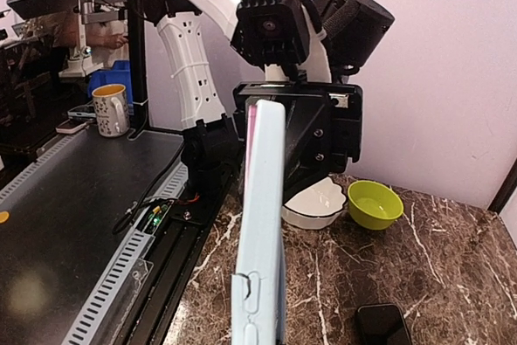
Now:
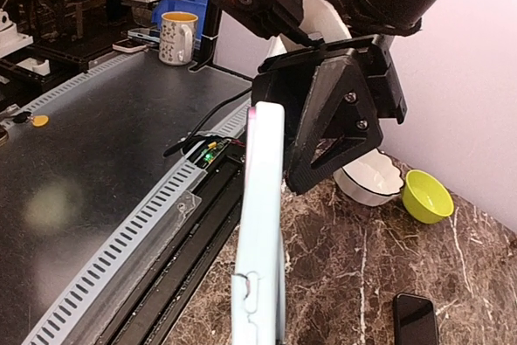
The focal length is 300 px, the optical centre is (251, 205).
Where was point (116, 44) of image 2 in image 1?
[59, 127]
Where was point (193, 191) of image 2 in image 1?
[145, 258]
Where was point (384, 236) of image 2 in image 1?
[337, 254]
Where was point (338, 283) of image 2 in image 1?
[295, 312]
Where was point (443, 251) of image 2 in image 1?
[403, 252]
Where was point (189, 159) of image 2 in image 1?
[137, 228]
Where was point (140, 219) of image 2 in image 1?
[102, 293]
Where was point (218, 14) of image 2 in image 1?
[143, 79]
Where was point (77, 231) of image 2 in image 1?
[50, 314]
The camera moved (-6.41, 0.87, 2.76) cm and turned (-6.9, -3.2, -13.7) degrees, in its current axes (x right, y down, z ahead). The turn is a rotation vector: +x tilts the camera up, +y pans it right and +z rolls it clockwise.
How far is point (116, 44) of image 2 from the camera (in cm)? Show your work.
Match in image 1: (59, 127)
Lens distortion: too large to triangulate
Estimated depth ≈ 67.1 cm
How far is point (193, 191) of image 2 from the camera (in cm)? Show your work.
Match in image 1: (145, 258)
Lens distortion: too large to triangulate
Estimated depth ≈ 42.4 cm
